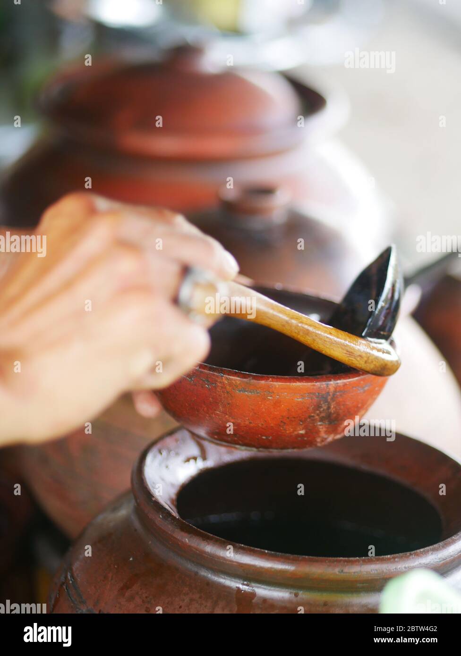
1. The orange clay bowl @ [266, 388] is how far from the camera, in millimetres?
618
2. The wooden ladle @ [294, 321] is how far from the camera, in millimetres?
617
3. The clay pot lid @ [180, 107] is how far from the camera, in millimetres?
1117
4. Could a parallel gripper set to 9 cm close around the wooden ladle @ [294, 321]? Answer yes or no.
yes
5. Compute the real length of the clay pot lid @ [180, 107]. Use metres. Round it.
0.27
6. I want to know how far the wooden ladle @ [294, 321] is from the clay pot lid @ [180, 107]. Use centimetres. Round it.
55
